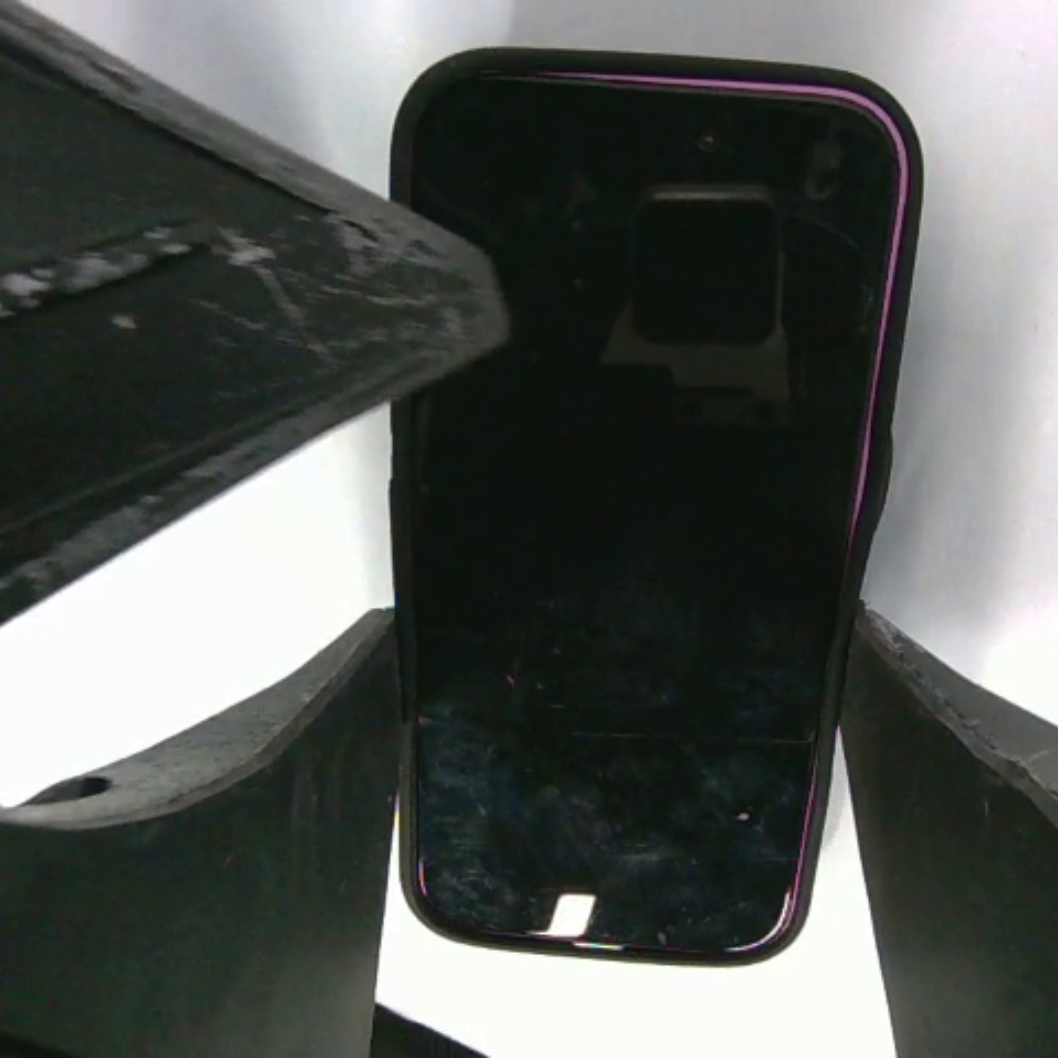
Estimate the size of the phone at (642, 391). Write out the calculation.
Actual size ≈ 15.6 cm
Endpoints: (609, 954), (662, 59)
Apparent size = √((662 - 609)² + (954 - 59)²) = 897 px
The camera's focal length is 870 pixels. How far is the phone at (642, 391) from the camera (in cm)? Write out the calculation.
Depth = focal length × actual size / apparent size = 870 × 15.6 / 897 = 15.1 cm
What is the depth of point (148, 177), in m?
0.088
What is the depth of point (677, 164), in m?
0.128
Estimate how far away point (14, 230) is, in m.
0.080
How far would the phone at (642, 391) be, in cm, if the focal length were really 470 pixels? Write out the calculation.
Depth = focal length × actual size / apparent size = 470 × 15.6 / 897 = 8.2 cm
